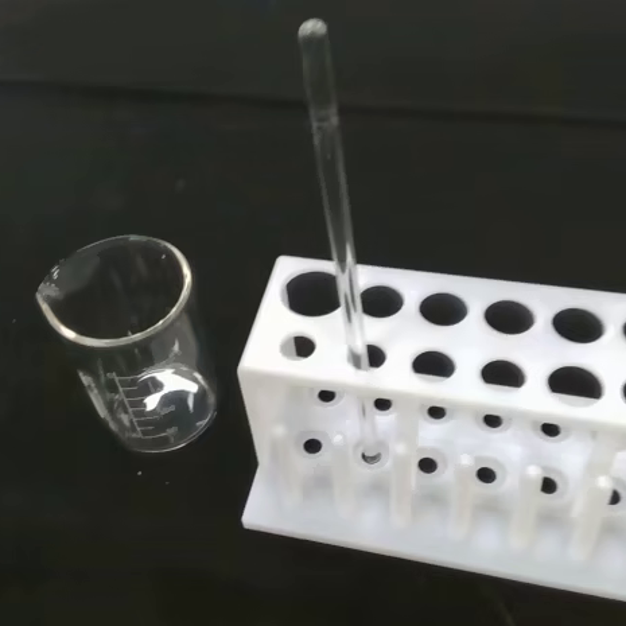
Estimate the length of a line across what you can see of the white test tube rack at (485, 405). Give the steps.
True span: about 13.2 cm
Edges: (477, 573), (509, 281)
Span in pixels = sqrt((509 - 477)^2 + (573 - 281)^2) = 294 px
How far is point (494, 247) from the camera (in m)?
0.500
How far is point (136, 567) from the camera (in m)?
0.387
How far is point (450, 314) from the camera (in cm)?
38.2
